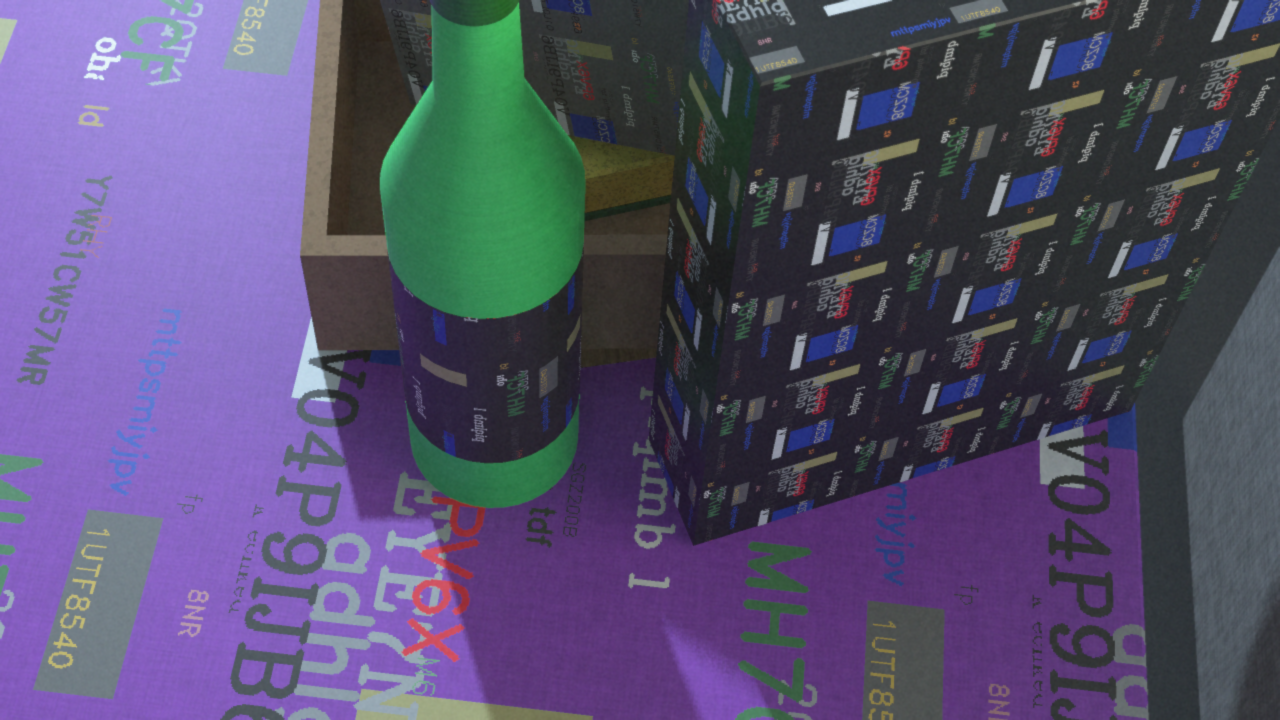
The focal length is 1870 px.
Which is nearer to the camera, would you say: the point at (697,332) or the point at (362,293)? Answer in a sentence.
Of the point at (697,332) and the point at (362,293), the shallower in depth is the point at (697,332).
Is the point at (928,474) in excess of 1.4 meters from the lens?
nope
Which is closer to where the photo was taken from, the point at (666,396) or the point at (762,185)? Answer in a sentence.
Between the point at (666,396) and the point at (762,185), the lens is nearest to the point at (762,185).
Checking: how far is the point at (592,334) from my camera right now? Tell me briefly.
The depth at the point at (592,334) is 0.865 meters.
how far away is the point at (585,131) from the camera in this shot
Answer in a sentence.
The camera is separated from the point at (585,131) by 0.865 meters.
how far the point at (697,332) from the point at (362,293)
Answer in a sentence.
Taking depth into account, the point at (697,332) and the point at (362,293) are 0.187 meters apart.
how far is it the point at (762,185) to the point at (585,131)
Answer in a sentence.
A straight line from the point at (762,185) to the point at (585,131) would be 0.269 meters long.
